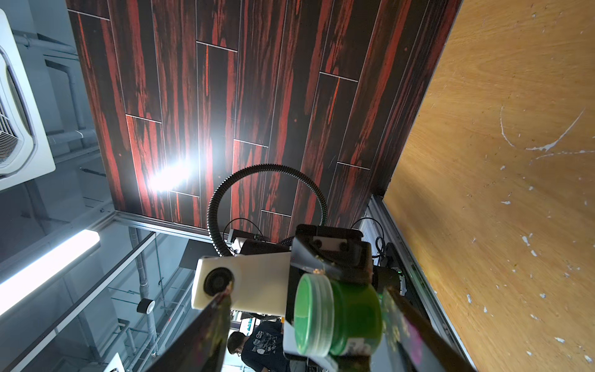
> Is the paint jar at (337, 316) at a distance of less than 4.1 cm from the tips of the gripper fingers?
Yes.
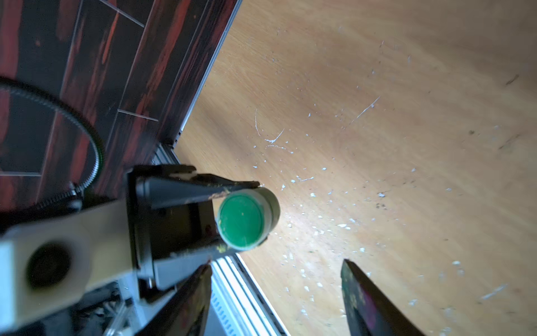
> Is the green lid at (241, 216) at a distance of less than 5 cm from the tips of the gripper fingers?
Yes.
